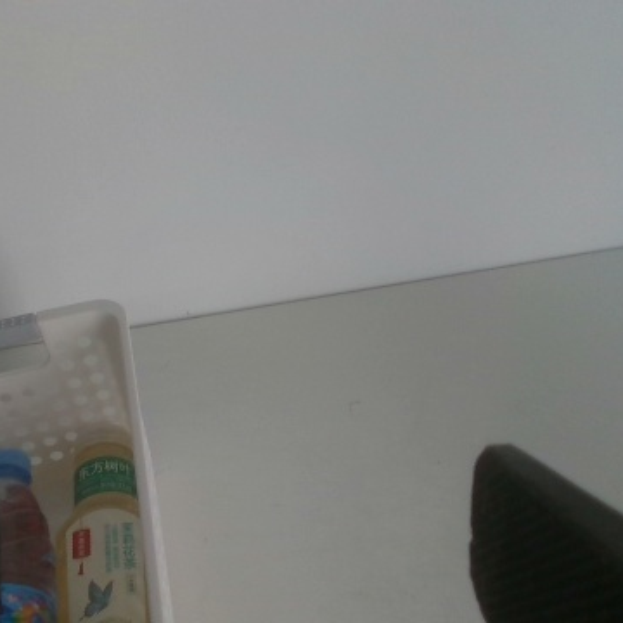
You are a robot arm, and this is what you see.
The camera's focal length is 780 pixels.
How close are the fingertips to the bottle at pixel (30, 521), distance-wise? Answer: approx. 0.401 m
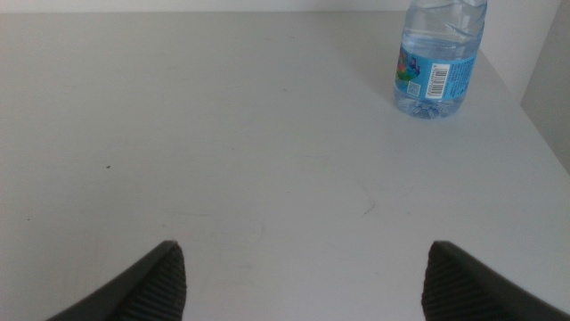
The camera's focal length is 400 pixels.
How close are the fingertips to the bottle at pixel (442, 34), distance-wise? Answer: approx. 0.271 m
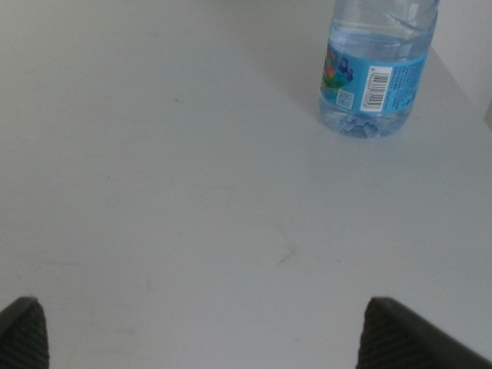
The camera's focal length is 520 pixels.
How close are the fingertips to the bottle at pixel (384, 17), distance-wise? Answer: approx. 0.267 m
